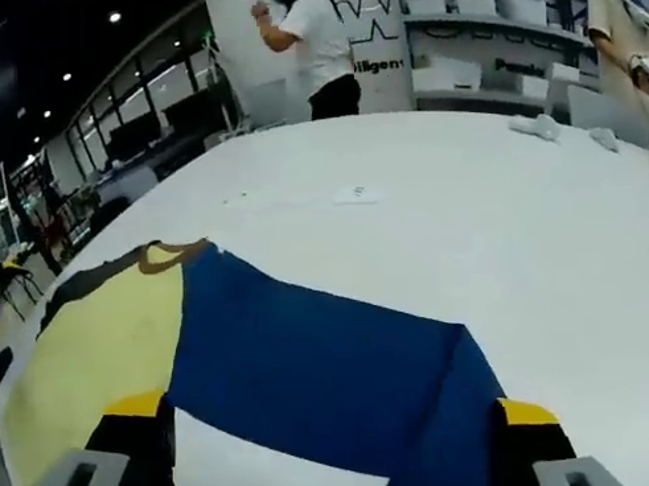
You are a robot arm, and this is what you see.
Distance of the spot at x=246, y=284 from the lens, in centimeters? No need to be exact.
Looks like 25 centimeters.
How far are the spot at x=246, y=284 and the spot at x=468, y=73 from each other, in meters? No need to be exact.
My estimate is 2.15 meters.
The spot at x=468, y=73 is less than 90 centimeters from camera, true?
no
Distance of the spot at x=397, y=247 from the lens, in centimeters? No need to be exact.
25 centimeters or so.
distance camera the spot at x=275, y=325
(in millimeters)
Depth: 206 millimeters.
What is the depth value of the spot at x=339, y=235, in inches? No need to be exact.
11 inches from the camera.
